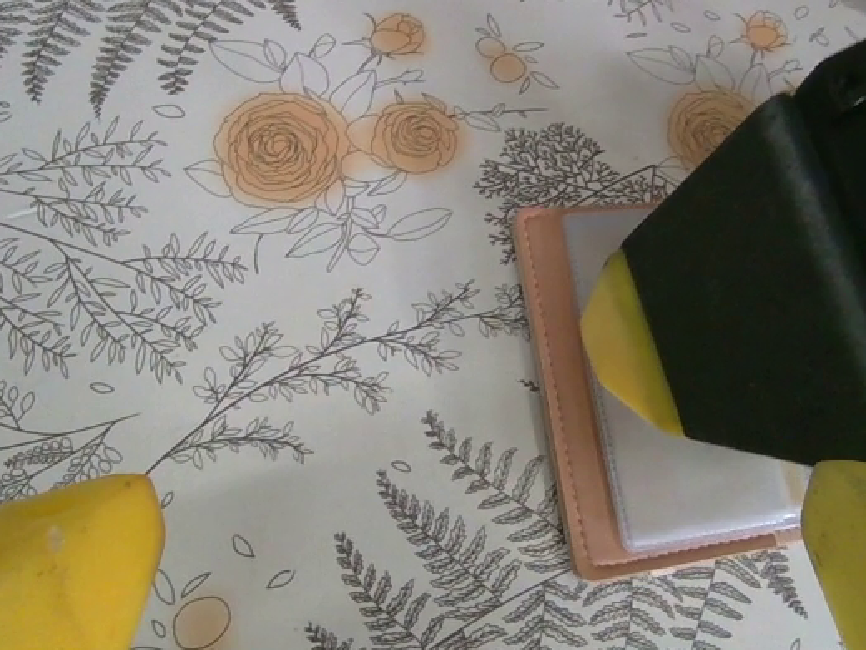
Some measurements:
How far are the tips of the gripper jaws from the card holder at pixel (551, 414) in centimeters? 9.1 centimeters
